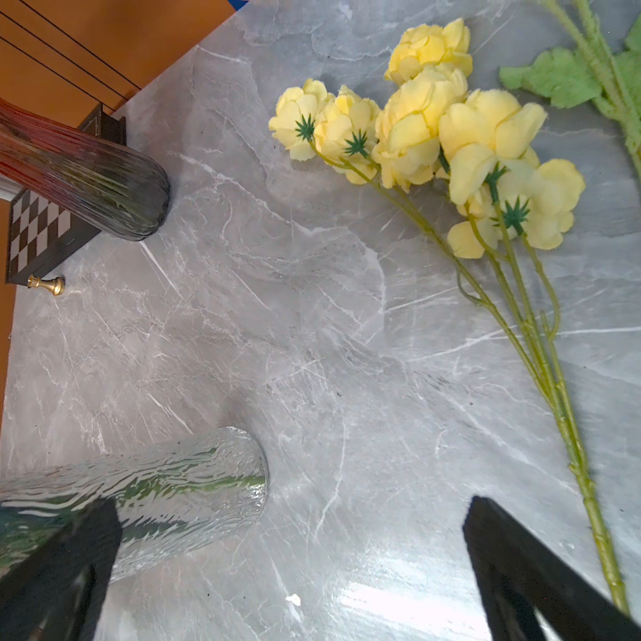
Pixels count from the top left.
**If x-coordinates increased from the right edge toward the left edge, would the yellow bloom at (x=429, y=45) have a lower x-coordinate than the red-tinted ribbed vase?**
Yes

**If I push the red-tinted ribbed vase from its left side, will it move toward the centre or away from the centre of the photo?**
Toward the centre

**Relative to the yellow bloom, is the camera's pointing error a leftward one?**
Yes

